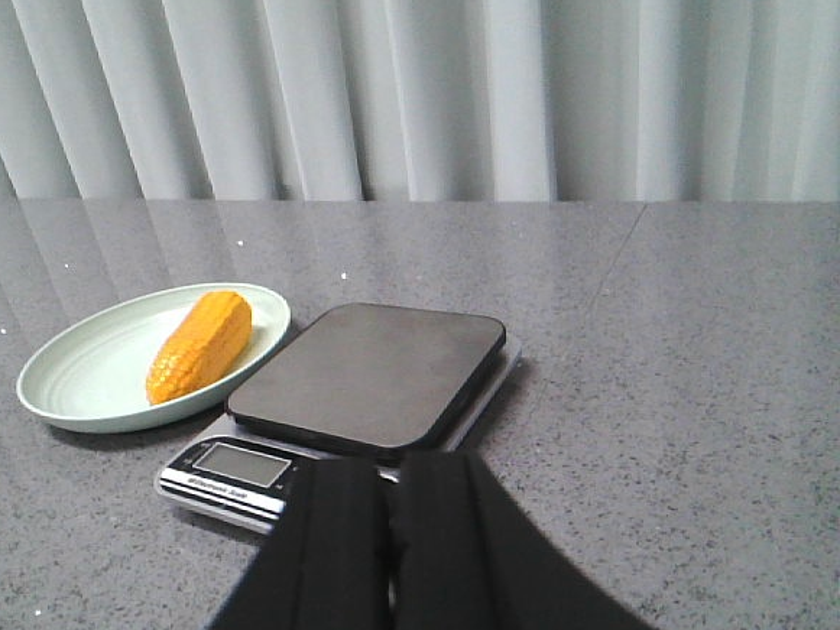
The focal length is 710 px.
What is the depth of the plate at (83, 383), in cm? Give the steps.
Real size: about 19.7 cm
Edge pixels: (22, 403), (289, 314)
Apparent size = sqrt((289 - 22)^2 + (403 - 314)^2) = 281 px
Distance = focal length * real size / apparent size = 710 * 19.7 / 281 = 49.8 cm
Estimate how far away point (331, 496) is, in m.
0.092
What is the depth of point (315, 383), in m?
0.428
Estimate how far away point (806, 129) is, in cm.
62.7
